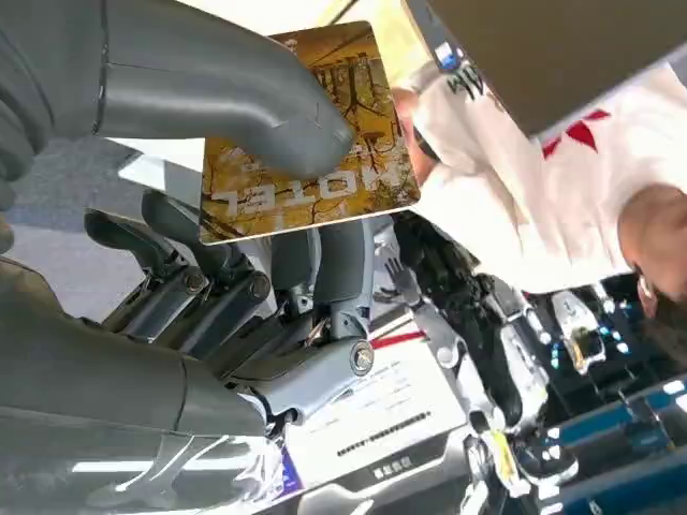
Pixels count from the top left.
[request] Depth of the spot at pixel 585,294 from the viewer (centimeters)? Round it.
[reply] 400 centimeters
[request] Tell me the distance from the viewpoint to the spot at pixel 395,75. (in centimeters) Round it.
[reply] 57 centimeters
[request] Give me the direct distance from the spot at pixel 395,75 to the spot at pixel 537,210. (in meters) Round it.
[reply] 0.35 meters
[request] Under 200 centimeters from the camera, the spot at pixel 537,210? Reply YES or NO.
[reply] YES
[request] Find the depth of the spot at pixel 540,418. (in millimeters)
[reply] 1939 millimeters
